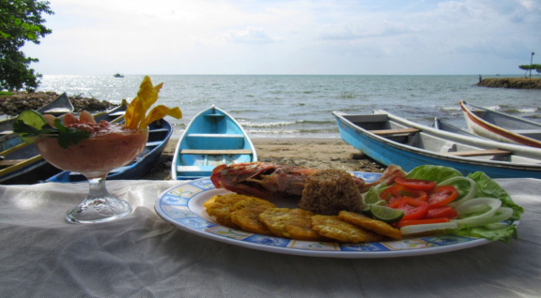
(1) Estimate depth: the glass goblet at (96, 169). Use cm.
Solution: 48.2 centimetres.
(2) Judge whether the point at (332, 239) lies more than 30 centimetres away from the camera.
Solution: Yes.
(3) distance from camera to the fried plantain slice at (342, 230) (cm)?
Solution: 40.4 centimetres.
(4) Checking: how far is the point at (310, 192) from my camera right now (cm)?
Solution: 48.2 centimetres.
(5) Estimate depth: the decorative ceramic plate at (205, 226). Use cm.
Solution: 43.2 centimetres.
